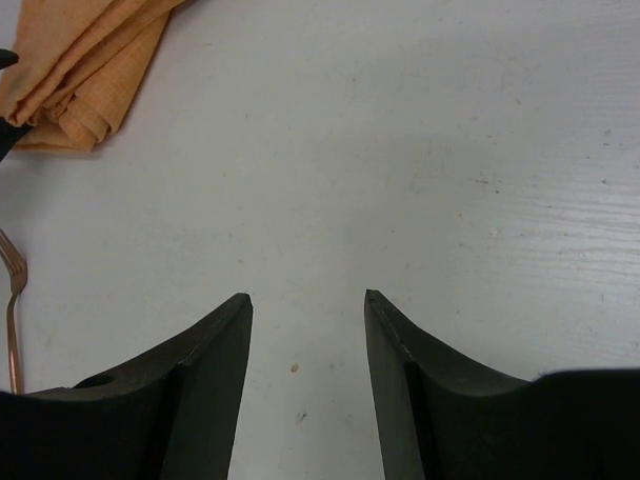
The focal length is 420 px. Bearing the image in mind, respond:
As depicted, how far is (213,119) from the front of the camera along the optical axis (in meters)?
0.301

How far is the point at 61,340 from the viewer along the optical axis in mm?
344

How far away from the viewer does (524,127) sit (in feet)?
0.647

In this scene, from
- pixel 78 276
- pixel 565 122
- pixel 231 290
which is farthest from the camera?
pixel 78 276

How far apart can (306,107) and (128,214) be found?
168 millimetres

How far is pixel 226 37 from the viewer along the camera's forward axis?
0.305 metres

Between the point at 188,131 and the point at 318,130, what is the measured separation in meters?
0.113

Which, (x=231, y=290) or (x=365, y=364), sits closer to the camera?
(x=365, y=364)

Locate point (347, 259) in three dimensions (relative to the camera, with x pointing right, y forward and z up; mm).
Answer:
(15, 229, -11)

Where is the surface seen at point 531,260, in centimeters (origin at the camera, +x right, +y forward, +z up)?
(9.5, 18.5, -0.9)

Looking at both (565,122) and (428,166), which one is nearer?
(565,122)

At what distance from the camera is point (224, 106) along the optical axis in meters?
0.296

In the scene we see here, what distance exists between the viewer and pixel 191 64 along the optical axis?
0.318m

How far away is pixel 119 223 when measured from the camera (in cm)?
33.0

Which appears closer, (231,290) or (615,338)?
(615,338)

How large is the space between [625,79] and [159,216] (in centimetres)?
29.0

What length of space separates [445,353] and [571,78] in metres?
0.169

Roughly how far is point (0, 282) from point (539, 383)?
1.625 ft

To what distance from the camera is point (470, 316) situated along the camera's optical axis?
0.634 feet

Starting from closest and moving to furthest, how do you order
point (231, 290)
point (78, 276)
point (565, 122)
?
point (565, 122), point (231, 290), point (78, 276)

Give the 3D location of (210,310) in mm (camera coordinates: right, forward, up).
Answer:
(-72, 271, -46)

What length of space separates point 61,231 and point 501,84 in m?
0.365

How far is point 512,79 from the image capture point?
20.4 cm
